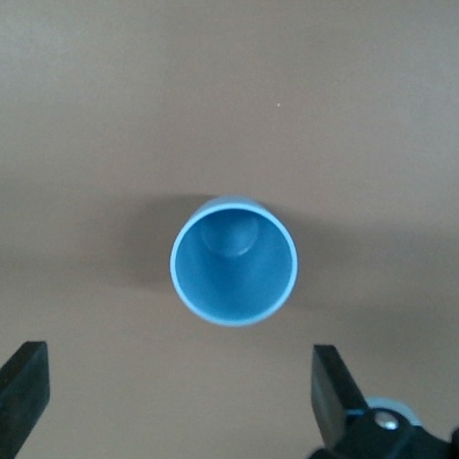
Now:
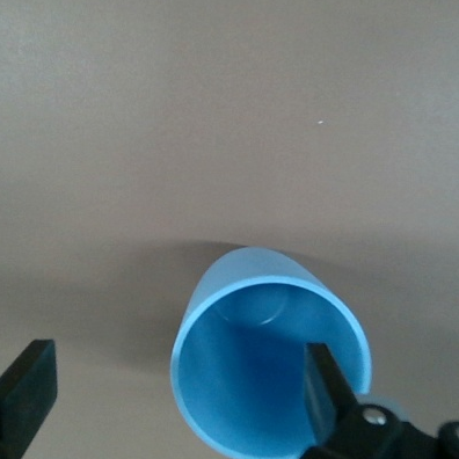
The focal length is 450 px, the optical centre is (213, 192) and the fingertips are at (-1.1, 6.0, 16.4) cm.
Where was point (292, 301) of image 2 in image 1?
[260, 235]
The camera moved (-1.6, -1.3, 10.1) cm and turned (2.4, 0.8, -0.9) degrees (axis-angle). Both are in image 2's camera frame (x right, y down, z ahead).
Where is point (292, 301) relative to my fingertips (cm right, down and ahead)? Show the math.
In image 1: (260, 235)
Lens distortion: small
With the camera's turn undone = (260, 235) rotated by (-2.4, -0.8, 0.9) degrees = (253, 255)
Disparity in y = 255 - 301 = -46 px
Pixels from centre = 255 - 192 = 63 px
Depth = (focal length · move down - pixels from centre · move ahead) / disparity = (450 · (-1.3) - 63 · 10.1) / (-46) = (-585 - 636.3) / (-46) = -1221.3 / (-46) = 26.6 cm
Right of the camera = (x - centre x) · depth / focal length = (292 - 213) · 26.6 / 450 = 4.7 cm
Down from the camera = (y - centre y) · depth / focal length = (301 - 192) · 26.6 / 450 = 6.4 cm
From the fingertips = (right, down, depth) - fingertips = (4.7, 6.4, 26.6) - (-1.1, 6.0, 16.4) = (5.8, 0.4, 10.2) cm
Between the fingers? no
